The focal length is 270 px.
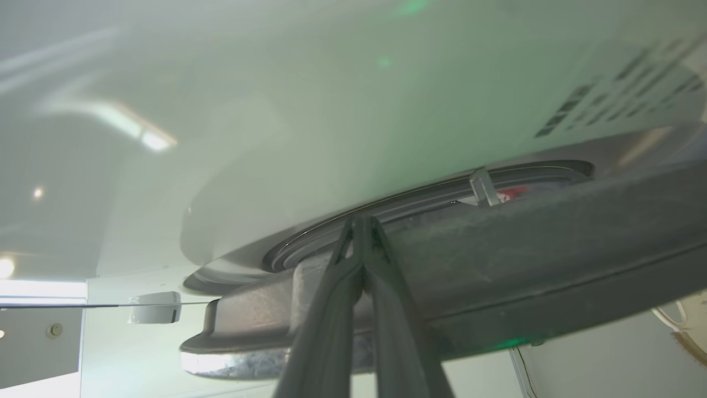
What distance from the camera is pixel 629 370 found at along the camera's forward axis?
0.53 m

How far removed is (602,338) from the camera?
589 millimetres

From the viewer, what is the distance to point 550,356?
2.589ft

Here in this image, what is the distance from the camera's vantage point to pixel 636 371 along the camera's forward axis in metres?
0.51
